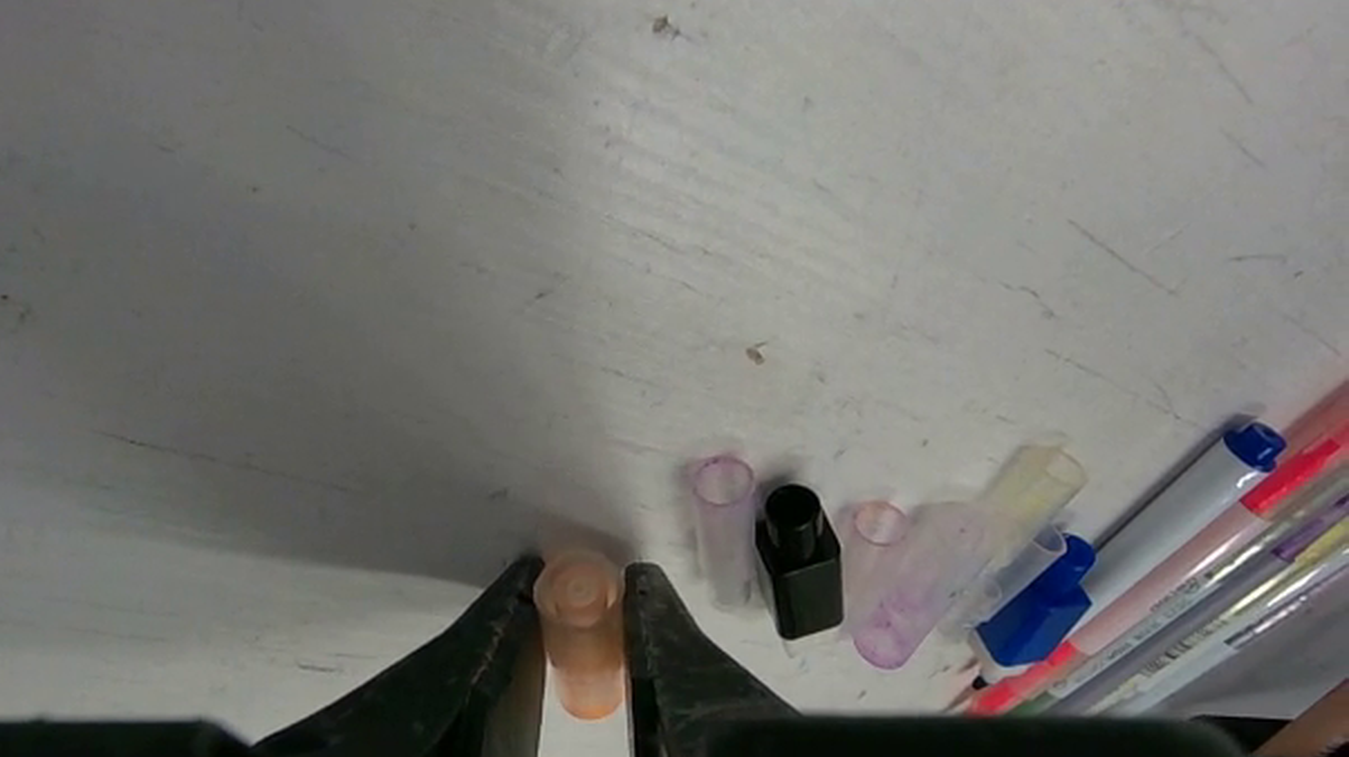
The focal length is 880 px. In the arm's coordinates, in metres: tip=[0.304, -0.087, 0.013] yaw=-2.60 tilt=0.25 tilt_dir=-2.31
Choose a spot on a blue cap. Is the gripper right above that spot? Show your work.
Blue cap: pixel (1256, 444)
Where the gripper would land: (583, 580)
Gap right in the image ≈ 0.124 m
Gap up in the image ≈ 0.010 m
Image right, in the arm's axes = (cos(yaw), sin(yaw)) = (cos(-2.60), sin(-2.60)) = (-0.857, -0.516)
Image up, in the arm's axes = (-sin(yaw), cos(yaw)) = (0.516, -0.857)
Move = gap right × image right + gap up × image up = 0.124 × (-0.857, -0.516) + 0.010 × (0.516, -0.857) = (-0.101, -0.073) m
New position = tip + move = (0.304, -0.087) + (-0.101, -0.073) = (0.203, -0.160) m
Distance to move = √((-0.101)² + (-0.073)²) = 0.125 m
Lined up (within 0.02 m)? 0.125 ≥ 0.02, so no
